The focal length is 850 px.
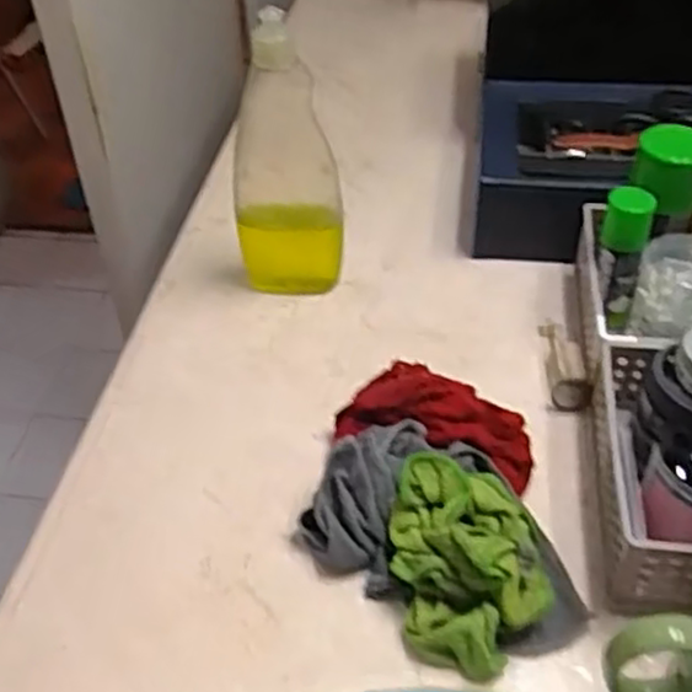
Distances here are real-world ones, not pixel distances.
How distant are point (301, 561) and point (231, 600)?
5.0cm

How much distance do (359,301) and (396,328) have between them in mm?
49

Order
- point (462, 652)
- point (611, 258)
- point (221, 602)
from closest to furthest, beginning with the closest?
point (462, 652), point (221, 602), point (611, 258)

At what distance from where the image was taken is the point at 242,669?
49.7 cm

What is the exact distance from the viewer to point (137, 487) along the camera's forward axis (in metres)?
0.610

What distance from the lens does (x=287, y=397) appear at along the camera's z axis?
66.5 cm

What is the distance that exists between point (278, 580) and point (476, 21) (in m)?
0.951

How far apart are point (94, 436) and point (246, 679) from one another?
0.236m

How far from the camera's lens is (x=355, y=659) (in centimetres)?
50.4

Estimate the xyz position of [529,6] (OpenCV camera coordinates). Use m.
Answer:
(0.196, -0.364, 0.910)

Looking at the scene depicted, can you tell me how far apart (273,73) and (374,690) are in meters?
0.427

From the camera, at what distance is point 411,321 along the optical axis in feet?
2.339

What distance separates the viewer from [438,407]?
58.3 centimetres

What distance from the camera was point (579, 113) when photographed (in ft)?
2.768

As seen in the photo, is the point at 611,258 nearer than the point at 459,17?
Yes

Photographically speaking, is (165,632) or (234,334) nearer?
(165,632)

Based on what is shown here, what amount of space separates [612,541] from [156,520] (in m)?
0.298

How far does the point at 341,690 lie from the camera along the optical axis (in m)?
0.490

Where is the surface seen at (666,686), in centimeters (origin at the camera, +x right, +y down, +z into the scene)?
(16.9, 18.0, 45.7)

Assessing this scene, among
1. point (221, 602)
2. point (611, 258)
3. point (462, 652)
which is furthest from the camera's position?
point (611, 258)

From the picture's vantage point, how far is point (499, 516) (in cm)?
51.2

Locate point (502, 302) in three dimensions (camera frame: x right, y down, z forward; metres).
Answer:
(0.136, -0.038, 0.743)

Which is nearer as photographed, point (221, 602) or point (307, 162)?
point (221, 602)
